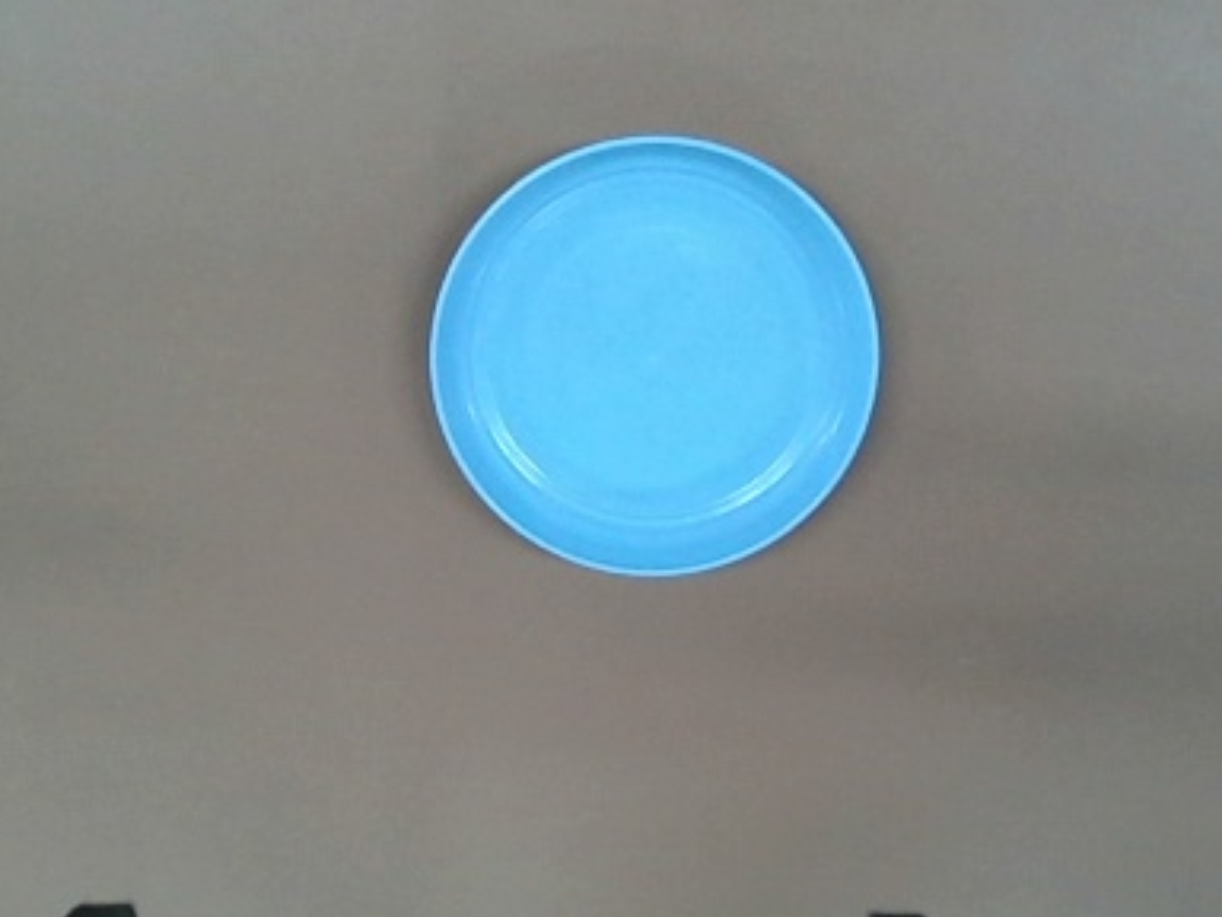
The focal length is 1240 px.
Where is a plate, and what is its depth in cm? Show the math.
Location: (657, 326)
Endpoints: (431, 356), (876, 356)
Span in pixels = 876 - 431 = 445 px
Real span: about 19.9 cm
Depth = focal length * real span / span in pixels = 1240 * 19.9 / 445 = 55.5 cm
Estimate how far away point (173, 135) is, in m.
0.55
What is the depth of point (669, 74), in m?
0.53
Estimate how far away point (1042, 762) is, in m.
0.62
